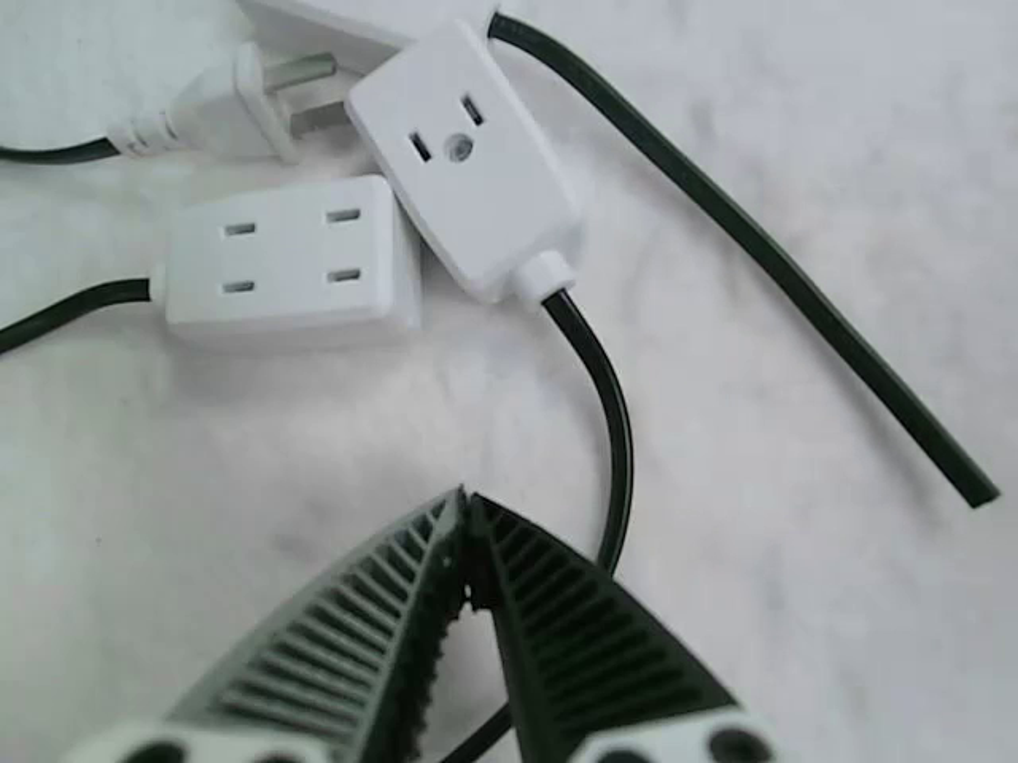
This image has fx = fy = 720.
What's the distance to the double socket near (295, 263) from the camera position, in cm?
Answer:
13.7 cm
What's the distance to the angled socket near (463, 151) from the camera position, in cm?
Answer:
13.7 cm
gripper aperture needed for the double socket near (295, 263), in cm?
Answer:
3.0 cm
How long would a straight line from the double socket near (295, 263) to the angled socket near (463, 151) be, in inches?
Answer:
1.5 in
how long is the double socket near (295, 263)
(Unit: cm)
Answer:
5.0 cm
